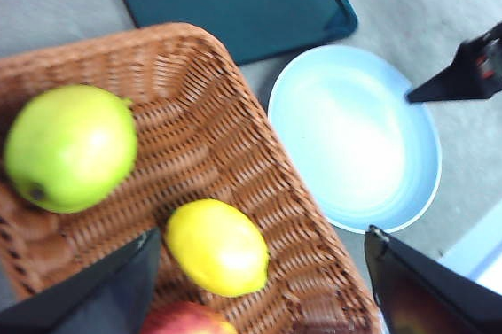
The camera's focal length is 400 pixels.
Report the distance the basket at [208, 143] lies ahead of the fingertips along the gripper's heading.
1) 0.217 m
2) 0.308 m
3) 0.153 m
1)
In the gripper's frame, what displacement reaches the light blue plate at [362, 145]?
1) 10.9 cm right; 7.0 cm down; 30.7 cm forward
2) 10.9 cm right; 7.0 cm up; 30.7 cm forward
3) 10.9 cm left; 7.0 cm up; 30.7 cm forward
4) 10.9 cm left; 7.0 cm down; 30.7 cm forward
1)
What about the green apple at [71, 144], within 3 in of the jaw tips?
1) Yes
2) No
2)
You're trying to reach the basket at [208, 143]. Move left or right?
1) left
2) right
1)
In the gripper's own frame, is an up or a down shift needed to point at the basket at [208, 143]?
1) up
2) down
2)
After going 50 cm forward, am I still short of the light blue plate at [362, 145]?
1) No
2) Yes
1)
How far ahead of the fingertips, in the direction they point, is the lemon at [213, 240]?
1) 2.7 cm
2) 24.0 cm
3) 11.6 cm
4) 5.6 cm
3)
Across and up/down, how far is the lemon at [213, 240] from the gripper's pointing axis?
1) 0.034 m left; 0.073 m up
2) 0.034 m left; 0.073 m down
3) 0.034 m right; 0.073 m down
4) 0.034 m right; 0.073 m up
2)
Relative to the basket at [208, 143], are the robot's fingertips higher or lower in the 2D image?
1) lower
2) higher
1)
